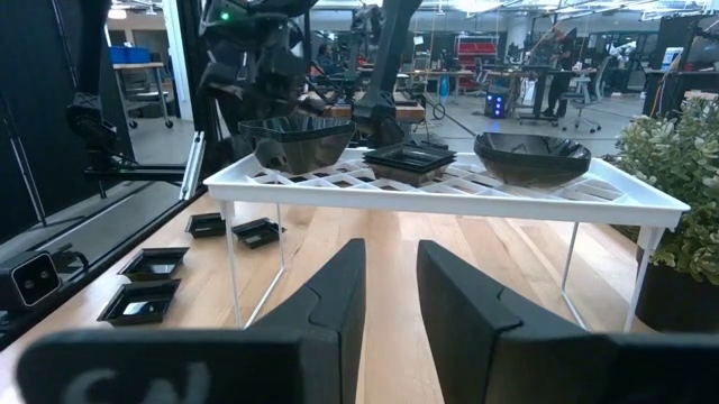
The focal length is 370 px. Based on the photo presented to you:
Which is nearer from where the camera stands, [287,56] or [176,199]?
[287,56]

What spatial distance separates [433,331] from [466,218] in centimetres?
53.5

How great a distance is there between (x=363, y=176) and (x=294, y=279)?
17.2 centimetres

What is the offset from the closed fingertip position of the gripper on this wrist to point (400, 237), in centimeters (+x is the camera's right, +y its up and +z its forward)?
(4.8, -3.1, 42.5)

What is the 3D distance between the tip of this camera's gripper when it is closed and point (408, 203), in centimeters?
16.4

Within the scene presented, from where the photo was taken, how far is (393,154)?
0.342m

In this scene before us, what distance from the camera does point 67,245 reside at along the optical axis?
1.567 feet

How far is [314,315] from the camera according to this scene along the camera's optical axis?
0.063 meters

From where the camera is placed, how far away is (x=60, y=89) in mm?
1489

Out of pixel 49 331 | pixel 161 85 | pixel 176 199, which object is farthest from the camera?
pixel 161 85

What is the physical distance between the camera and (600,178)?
0.330 metres

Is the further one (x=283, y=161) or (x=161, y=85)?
(x=161, y=85)

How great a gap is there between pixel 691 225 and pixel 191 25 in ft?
2.526

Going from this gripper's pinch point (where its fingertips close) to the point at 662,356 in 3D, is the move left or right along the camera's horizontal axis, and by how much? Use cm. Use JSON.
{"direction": "right", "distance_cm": 1.8}

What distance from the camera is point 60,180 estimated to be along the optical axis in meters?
1.491

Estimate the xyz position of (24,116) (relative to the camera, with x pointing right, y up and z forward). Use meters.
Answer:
(-1.249, 0.325, 1.344)

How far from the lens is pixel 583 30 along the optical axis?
371.0 cm

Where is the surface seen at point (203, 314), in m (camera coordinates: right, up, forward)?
(-0.157, -0.112, 0.366)

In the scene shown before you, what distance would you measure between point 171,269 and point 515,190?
382 millimetres

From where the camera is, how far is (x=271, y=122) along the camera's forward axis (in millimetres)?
372

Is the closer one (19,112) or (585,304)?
(585,304)

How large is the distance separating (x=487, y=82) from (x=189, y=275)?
161.34 inches

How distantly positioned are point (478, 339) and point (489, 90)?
4326 millimetres

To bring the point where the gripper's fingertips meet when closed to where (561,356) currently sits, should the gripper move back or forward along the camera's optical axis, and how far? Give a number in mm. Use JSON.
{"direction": "back", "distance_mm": 67}

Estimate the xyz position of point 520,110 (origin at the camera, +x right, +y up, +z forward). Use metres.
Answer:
(1.759, 1.019, 3.983)

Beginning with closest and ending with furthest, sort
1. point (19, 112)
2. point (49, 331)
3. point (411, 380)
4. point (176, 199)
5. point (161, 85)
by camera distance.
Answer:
point (411, 380) < point (49, 331) < point (176, 199) < point (19, 112) < point (161, 85)

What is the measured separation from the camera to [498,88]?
3.943m
